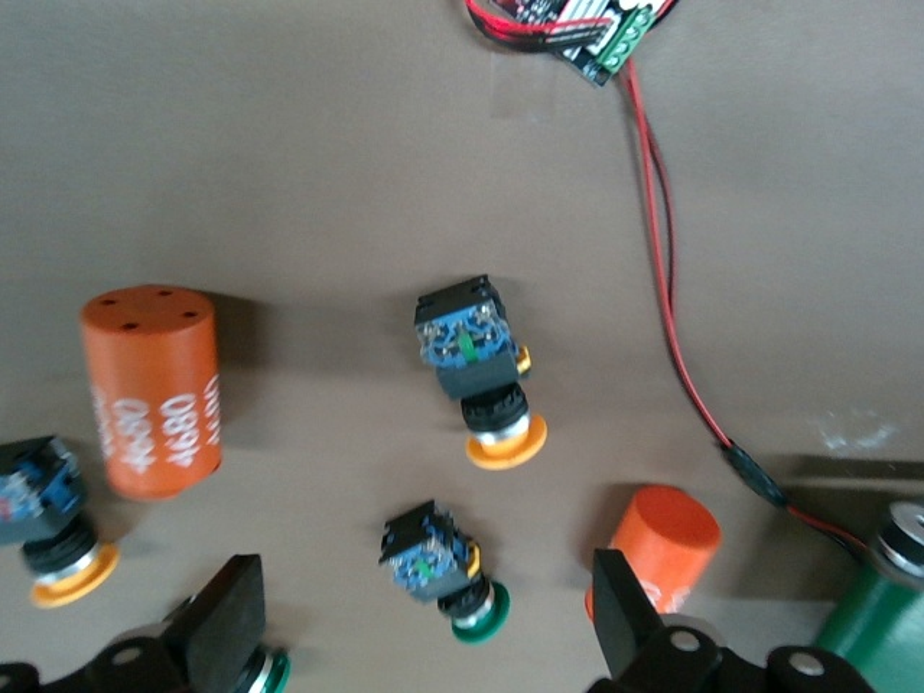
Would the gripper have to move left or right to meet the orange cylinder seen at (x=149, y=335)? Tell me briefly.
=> Left, that's it.
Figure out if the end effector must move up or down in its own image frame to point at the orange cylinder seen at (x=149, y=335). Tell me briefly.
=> Move up in the image.
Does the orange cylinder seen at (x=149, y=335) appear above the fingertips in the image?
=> Yes.
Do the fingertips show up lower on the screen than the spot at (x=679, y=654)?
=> No.
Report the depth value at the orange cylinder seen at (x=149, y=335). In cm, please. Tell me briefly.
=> Around 20.5 cm.
